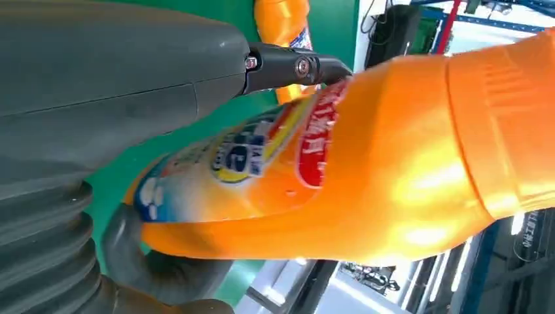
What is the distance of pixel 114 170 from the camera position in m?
0.319

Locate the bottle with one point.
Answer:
(366, 177)

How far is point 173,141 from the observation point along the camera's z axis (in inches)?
14.90
